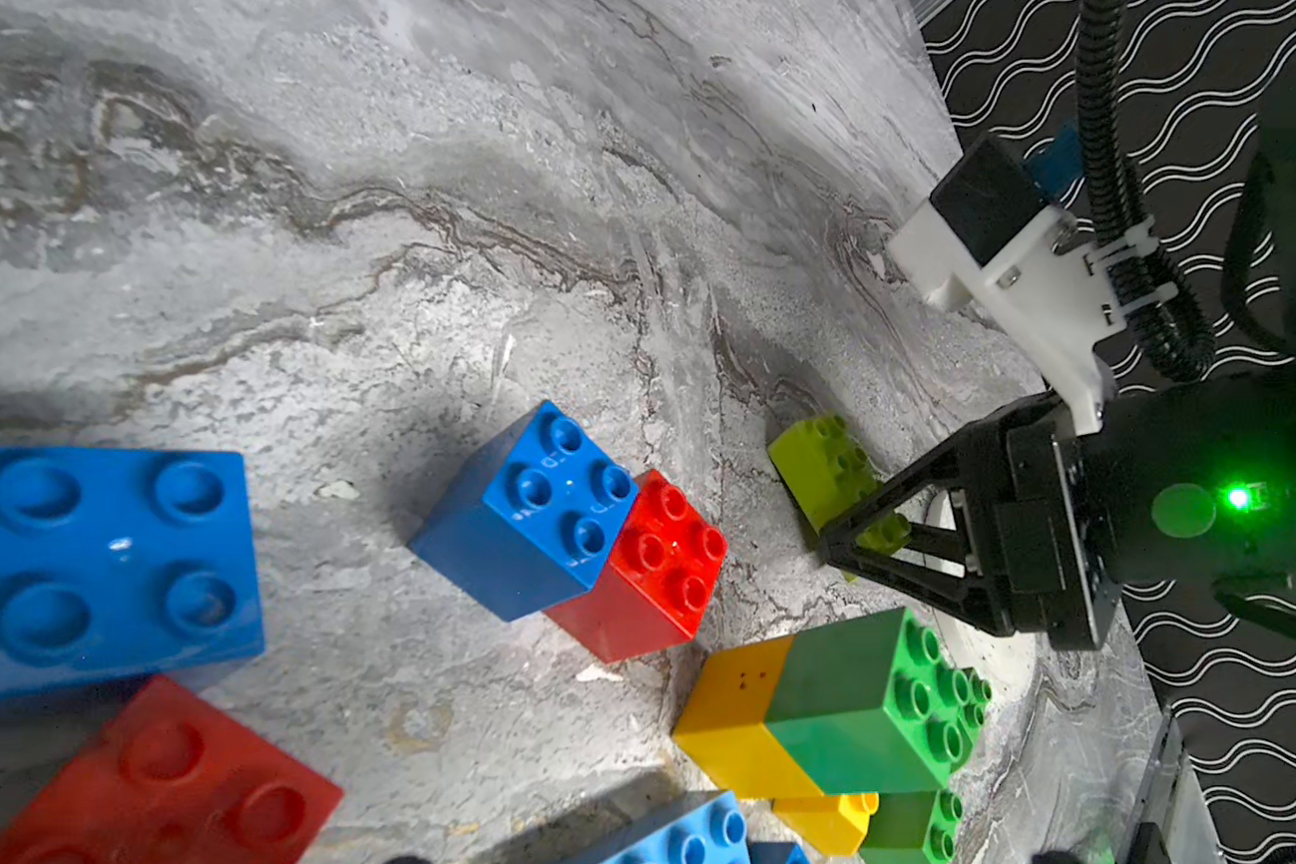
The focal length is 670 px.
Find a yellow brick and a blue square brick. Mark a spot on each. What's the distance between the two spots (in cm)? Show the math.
Yellow brick: at (723, 734), depth ≈ 19.5 cm
Blue square brick: at (105, 543), depth ≈ 9.4 cm
Offset across the image ≈ 10.1 cm
Depth offset = 19.5 - 9.4 = 10.1 cm
Total distance = √(offset across the image² + depth offset²) = √(10.1² + 10.1²) = 14.3 cm
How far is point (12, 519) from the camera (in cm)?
8.6
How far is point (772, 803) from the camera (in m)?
0.231
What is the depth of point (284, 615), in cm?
14.1
